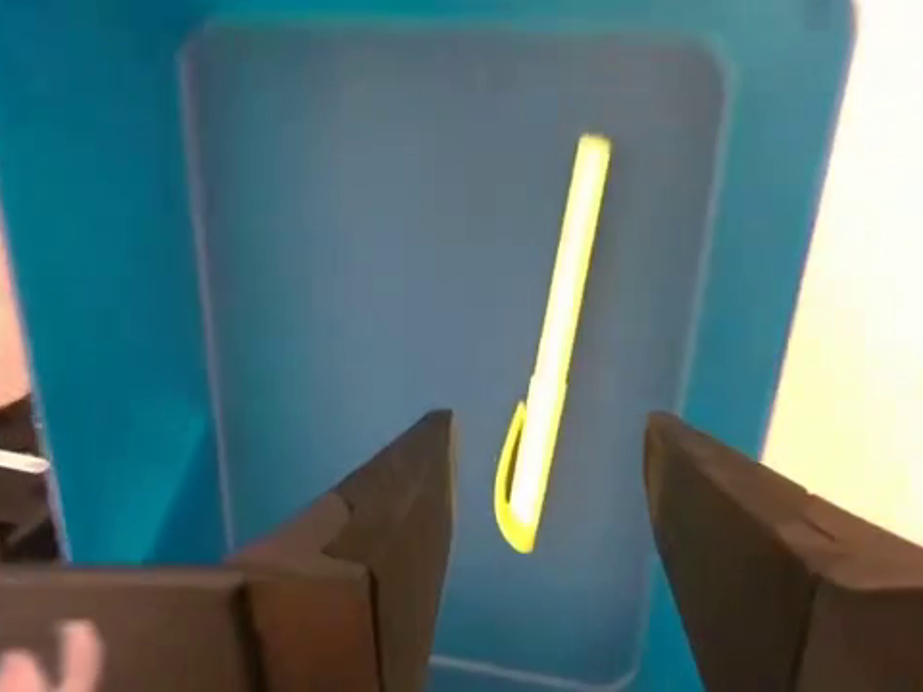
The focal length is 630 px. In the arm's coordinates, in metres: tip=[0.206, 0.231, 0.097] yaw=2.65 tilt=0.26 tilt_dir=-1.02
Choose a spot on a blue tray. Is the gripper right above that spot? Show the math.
Blue tray: pixel (110, 289)
Where the gripper would land: (599, 334)
Gap right in the image ≈ -0.136 m
Gap up in the image ≈ 0.018 m
Image right, in the arm's axes = (cos(yaw), sin(yaw)) = (cos(2.65), sin(2.65)) = (-0.882, 0.472)
Image up, in the arm's axes = (-sin(yaw), cos(yaw)) = (-0.472, -0.882)
Move = gap right × image right + gap up × image up = -0.136 × (-0.882, 0.472) + 0.018 × (-0.472, -0.882) = (0.111, -0.080) m
New position = tip + move = (0.206, 0.231) + (0.111, -0.080) = (0.317, 0.151) m
Distance to move = √(0.111² + (-0.080)²) = 0.137 m
Lined up (within 0.02 m)? 0.137 ≥ 0.02, so no
